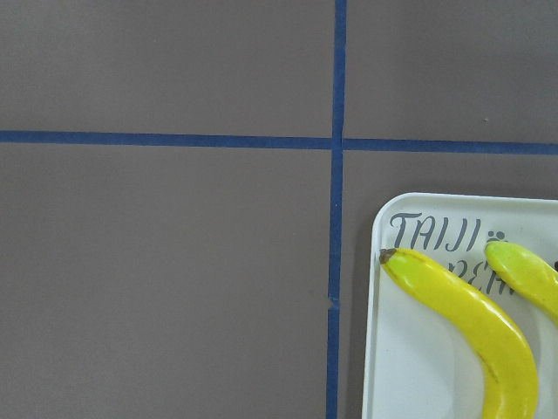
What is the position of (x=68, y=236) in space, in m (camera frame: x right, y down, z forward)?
(-0.178, 0.020, 0.341)

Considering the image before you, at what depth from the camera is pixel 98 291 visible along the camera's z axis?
0.343 metres

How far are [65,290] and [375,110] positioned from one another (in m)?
0.303

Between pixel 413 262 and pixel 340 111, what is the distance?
0.139 meters

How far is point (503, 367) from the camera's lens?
32.9 centimetres

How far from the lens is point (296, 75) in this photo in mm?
342

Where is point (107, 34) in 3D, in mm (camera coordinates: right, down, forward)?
(-143, -148, 338)

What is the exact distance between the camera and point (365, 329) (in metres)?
0.350

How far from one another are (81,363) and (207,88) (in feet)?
0.842

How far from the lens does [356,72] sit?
1.127 ft

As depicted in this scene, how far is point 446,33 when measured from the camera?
13.57 inches

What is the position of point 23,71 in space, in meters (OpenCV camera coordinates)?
(-0.214, -0.117, 0.337)

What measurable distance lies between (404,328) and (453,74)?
221mm

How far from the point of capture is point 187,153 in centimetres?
34.2

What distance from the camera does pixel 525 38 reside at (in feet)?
1.137

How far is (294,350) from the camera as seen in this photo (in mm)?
349

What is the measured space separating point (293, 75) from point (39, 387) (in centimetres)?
34.2

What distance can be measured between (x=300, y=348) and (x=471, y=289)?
149mm
